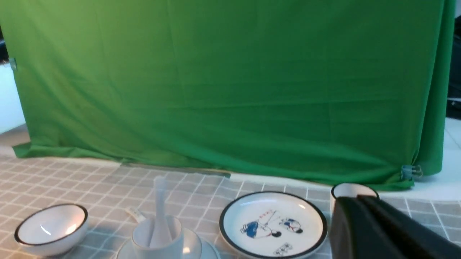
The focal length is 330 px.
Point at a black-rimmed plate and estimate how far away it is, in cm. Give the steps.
Pixel: (272, 224)
Endpoints: (219, 224), (326, 224)
Apparent size = 326 - 219 = 107 px
True size ≈ 18.8 cm
Distance = focal length * true size / apparent size = 330 * 18.8 / 107 = 58.0 cm
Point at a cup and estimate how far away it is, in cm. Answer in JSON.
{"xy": [138, 237], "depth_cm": 47.6}
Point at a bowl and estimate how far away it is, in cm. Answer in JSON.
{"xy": [50, 231], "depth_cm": 57.1}
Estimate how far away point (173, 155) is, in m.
0.82
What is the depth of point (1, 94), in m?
1.10
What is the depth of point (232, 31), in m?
0.68
